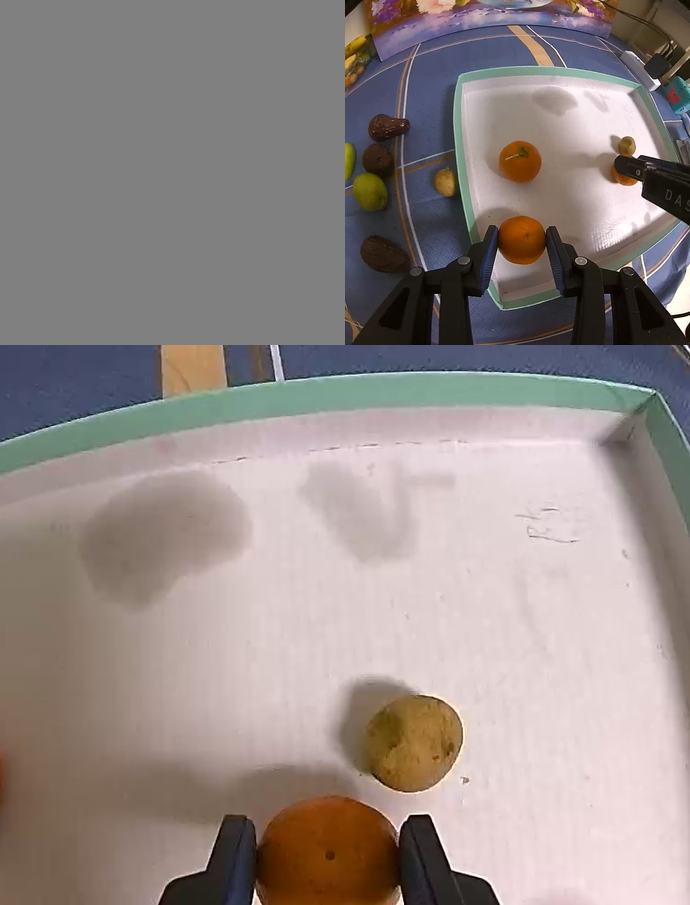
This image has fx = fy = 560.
Can you tell how far the small yellow-brown fruit at (413, 743) is from the camera?
A. 463 mm
B. 129 mm
C. 244 mm
B
Find how much deeper the point at (225, 470) is than the point at (642, 809) in this image.
A. 74 mm
B. 124 mm
C. 209 mm
D. 44 mm
D
Along the viewing direction, how far away is the point at (54, 678)?
A. 90 mm
B. 52 mm
C. 158 mm
C
What's the z-distance of the point at (32, 900) from the camera?
A. 82 mm
B. 133 mm
B
Looking at this photo, what's the depth of the point at (83, 411)?
A. 72 mm
B. 320 mm
C. 118 mm
D. 195 mm
D
Camera distance of the point at (149, 350)?
A. 112 mm
B. 205 mm
B
How far is it from the point at (83, 411) over to the small yellow-brown fruit at (413, 743)?
A. 300 mm
B. 180 mm
C. 501 mm
D. 108 mm
B
From the camera, how far is the point at (97, 619)?
A. 1020 mm
B. 165 mm
C. 303 mm
D. 556 mm
B
